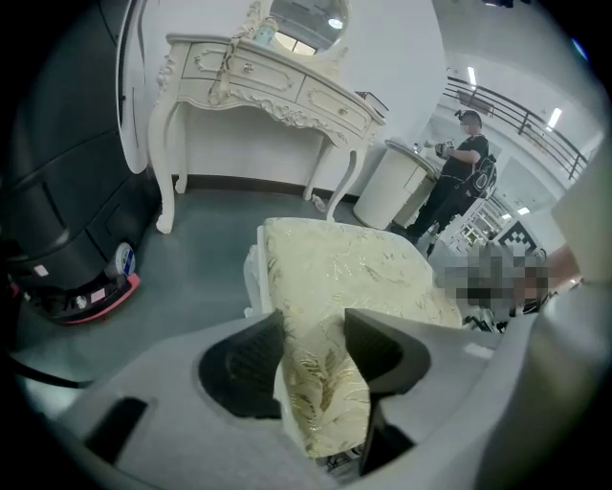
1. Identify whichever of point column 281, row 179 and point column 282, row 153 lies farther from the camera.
Farther: point column 281, row 179
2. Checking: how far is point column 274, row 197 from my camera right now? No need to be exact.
Approximately 1066 millimeters.
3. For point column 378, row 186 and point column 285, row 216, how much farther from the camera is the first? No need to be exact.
Point column 378, row 186 sits 202 millimeters further back.
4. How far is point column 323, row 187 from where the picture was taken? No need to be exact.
Maybe 1296 millimeters.
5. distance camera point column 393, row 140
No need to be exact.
It's roughly 942 millimeters from the lens.
